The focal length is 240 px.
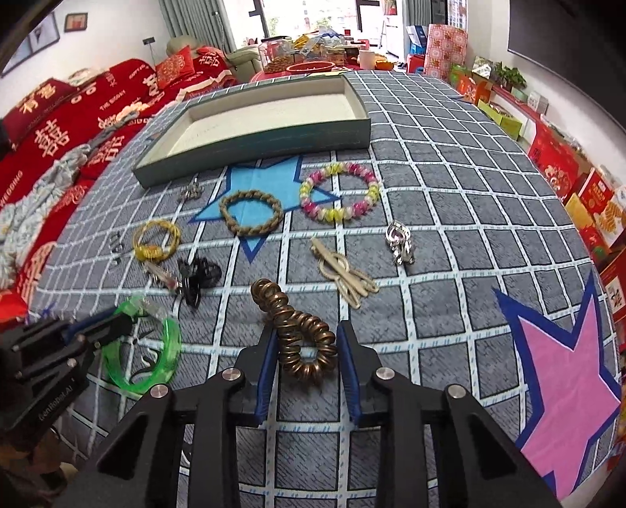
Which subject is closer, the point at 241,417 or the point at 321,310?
the point at 241,417

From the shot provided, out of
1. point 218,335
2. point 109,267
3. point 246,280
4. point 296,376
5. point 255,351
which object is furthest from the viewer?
point 109,267

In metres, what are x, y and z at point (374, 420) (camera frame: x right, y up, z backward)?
(0.019, -0.050, -0.059)

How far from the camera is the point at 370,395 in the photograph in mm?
65

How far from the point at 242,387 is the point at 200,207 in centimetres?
19.3

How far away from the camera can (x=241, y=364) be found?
0.08m

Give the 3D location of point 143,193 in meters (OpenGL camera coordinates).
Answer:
(-0.220, 0.083, -0.256)

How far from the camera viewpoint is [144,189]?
0.858ft

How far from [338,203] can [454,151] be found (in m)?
0.17

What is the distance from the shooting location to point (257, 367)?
0.08m

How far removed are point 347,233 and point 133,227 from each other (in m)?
0.23

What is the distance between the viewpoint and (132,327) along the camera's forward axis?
14.7 cm

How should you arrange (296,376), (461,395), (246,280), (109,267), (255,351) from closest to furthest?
(461,395)
(255,351)
(296,376)
(246,280)
(109,267)

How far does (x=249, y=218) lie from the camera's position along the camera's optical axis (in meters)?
0.20

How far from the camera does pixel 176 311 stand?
15.3 centimetres

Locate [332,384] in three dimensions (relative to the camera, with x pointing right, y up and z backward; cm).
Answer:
(1.1, -7.0, -11.7)

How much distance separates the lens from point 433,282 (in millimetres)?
144

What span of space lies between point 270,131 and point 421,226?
0.17m

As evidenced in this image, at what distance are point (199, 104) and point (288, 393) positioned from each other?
0.47 meters

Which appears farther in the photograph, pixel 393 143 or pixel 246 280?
pixel 393 143

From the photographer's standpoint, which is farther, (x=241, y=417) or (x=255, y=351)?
(x=255, y=351)

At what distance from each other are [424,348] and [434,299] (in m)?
0.03

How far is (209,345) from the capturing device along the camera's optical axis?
13.7cm
